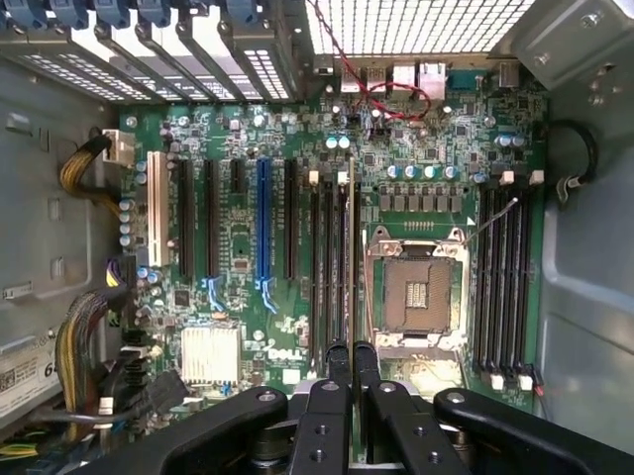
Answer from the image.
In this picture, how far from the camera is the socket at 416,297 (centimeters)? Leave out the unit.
29.4
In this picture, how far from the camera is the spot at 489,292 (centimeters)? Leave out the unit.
29.1
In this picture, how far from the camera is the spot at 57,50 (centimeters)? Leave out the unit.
20.0
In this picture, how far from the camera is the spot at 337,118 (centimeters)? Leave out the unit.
29.1
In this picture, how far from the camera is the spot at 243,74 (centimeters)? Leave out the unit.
23.6
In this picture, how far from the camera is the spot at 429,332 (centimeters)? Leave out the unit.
29.4
